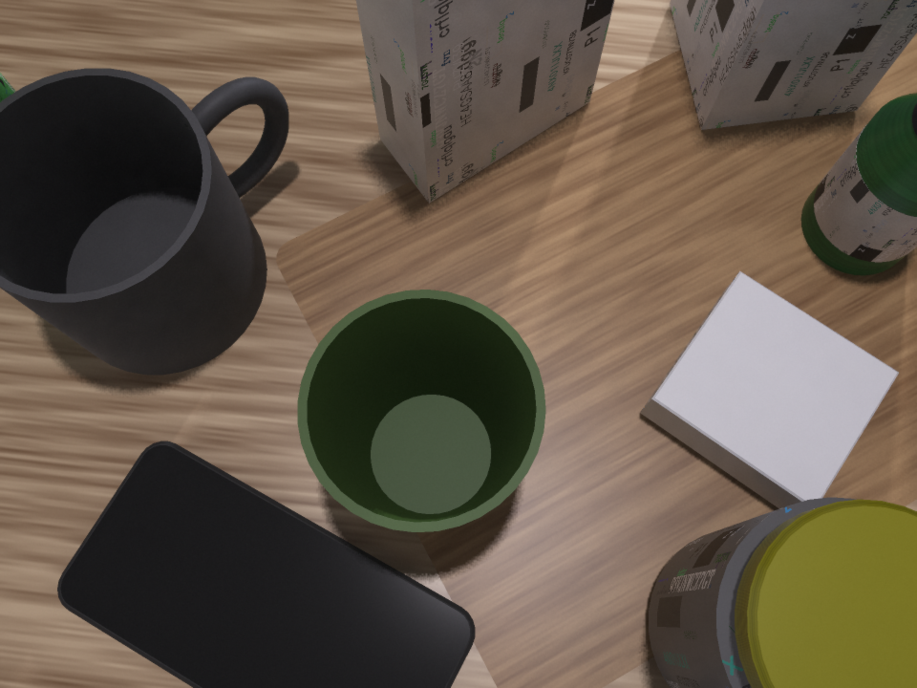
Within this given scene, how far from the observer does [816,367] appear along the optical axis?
0.339 meters

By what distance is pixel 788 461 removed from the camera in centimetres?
32.8

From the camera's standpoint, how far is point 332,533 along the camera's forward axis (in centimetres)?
34.0

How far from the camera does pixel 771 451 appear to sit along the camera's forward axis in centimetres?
32.9

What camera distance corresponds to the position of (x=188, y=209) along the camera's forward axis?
0.384m

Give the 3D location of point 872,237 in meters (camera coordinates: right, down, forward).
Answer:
(0.163, -0.042, 0.346)

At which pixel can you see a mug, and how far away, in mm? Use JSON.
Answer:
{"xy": [124, 206], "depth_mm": 385}

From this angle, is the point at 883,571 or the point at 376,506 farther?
the point at 376,506

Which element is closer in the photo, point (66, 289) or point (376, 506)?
point (376, 506)

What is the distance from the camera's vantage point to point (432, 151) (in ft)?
1.144

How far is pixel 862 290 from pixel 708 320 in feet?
0.268

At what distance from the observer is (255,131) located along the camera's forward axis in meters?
0.401

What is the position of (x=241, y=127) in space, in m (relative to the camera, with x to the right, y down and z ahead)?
(-0.099, -0.099, 0.401)

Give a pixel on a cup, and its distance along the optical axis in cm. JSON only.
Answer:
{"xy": [421, 411], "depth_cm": 35.7}

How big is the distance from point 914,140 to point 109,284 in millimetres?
319

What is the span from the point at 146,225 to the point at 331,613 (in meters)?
0.185

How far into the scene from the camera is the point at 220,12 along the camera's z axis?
420 millimetres

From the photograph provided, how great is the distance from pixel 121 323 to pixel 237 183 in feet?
0.286

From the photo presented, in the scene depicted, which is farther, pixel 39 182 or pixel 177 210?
pixel 177 210
